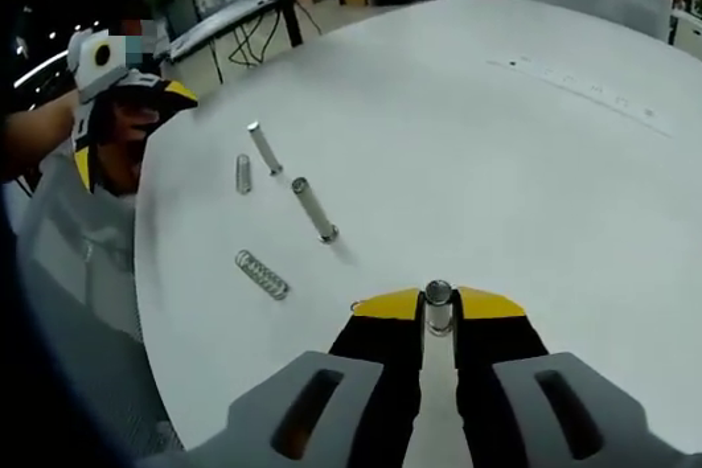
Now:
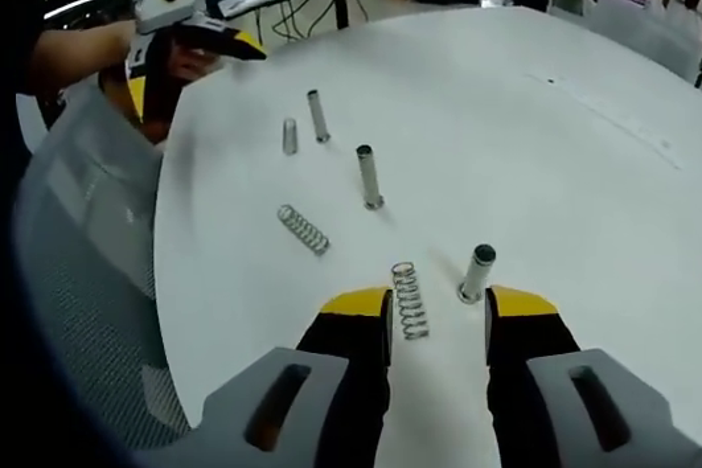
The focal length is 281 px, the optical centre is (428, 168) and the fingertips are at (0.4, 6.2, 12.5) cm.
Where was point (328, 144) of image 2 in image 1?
[280, 177]
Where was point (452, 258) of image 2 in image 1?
[414, 283]
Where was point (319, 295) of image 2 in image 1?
[284, 341]
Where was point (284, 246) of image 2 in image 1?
[246, 294]
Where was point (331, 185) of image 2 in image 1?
[285, 222]
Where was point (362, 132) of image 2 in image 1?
[317, 156]
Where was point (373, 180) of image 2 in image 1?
[319, 212]
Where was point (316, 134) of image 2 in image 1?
[269, 167]
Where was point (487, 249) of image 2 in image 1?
[437, 284]
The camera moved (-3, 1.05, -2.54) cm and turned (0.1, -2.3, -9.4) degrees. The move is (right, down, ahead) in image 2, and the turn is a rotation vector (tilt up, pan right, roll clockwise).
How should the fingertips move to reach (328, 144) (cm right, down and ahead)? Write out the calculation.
Match in image 1: (280, 177)
Lens distortion: too large to triangulate
Depth by eye: about 28.7 cm
Right of the camera: about -10.7 cm
Down from the camera: about -2.6 cm
Offset = (right, down, depth) - fingertips = (-10.7, -2.6, 28.7) - (0.4, 6.2, 12.5) = (-11.1, -8.8, 16.2) cm
Is that point where the fingertips would close? no
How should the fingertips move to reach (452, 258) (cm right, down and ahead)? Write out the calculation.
Match in image 1: (414, 283)
Lens distortion: small
With the camera's turn undone = (414, 283) rotated by (-0.1, 2.3, 9.4) degrees = (407, 280)
Parallax in x = 407 - 452 = -45 px
Pixels from centre = 407 - 428 = -21 px
Depth = (focal length * move right - pixels from centre * move ahead) / parallax = (281 * (-3) - (-21) * (-2.54)) / (-45) = (-843 - 53.34) / (-45) = -896.34 / (-45) = 19.9 cm
Right of the camera: about 1.8 cm
Down from the camera: about 6.6 cm
Offset = (right, down, depth) - fingertips = (1.8, 6.6, 19.9) - (0.4, 6.2, 12.5) = (1.4, 0.4, 7.4) cm
Is that point where the fingertips would close? no
